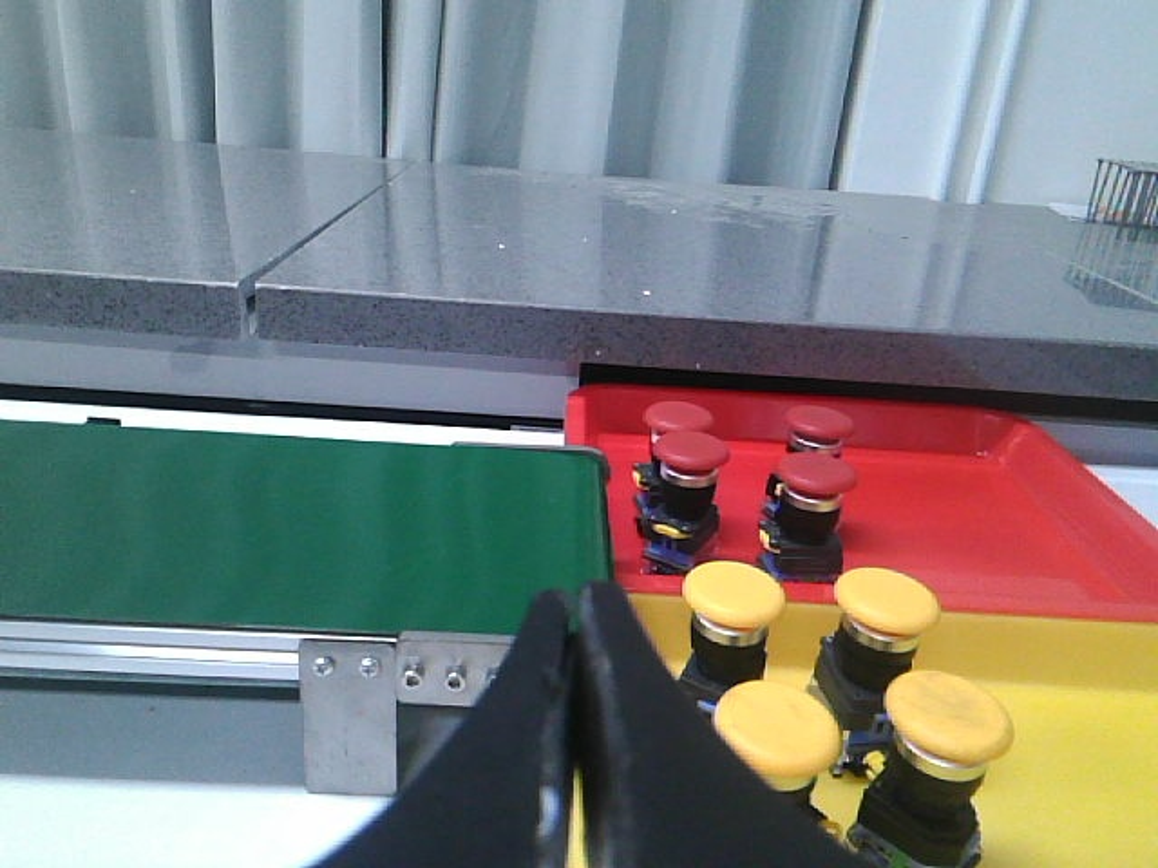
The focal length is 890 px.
1. I need the image direction: is the red-capped button @ (684, 451) up or down from the yellow button @ (733, 595) in this shot? Format: JSON
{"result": "up"}
2. Does moving the red tray @ (967, 501) to where the yellow tray @ (1072, 796) is mean moving it farther from the camera or closer to the camera? Format: JSON
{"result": "closer"}
3. Would the red tray @ (967, 501) need to be nudged right or left to be horizontally centred in the image? Format: JSON
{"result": "left"}
4. which direction does the red-capped button @ (684, 451) need to be dragged to reach the yellow tray @ (1072, 796), right or left? Format: JSON
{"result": "right"}
5. Is the 20 mm opening of the gripper too small for the yellow button @ (733, 595)? Format: JSON
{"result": true}
6. In the wrist camera image, does the yellow button @ (733, 595) need to be moved right or left to be at the red tray @ (967, 501)? Format: JSON
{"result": "right"}
